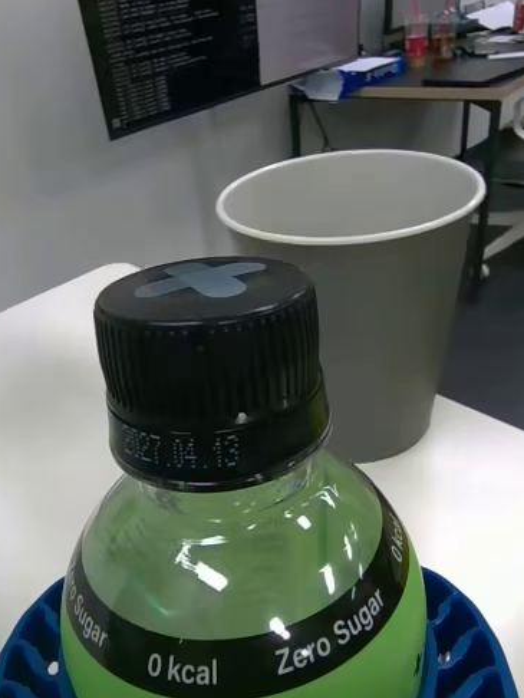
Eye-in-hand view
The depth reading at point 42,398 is 0.66 meters.
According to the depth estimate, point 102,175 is 1.82 meters from the camera.
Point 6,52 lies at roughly 1.51 meters from the camera.
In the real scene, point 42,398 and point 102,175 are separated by 1.33 meters, point to point.
